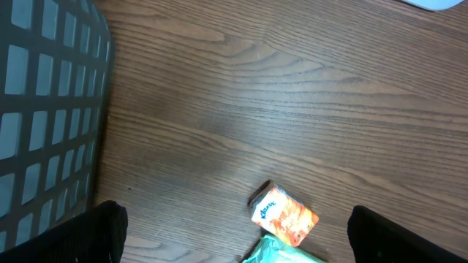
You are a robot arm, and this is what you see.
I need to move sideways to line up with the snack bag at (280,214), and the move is 6 centimeters right.
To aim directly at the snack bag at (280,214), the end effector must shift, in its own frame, down.
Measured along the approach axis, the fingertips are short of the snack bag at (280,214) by 15 centimeters.
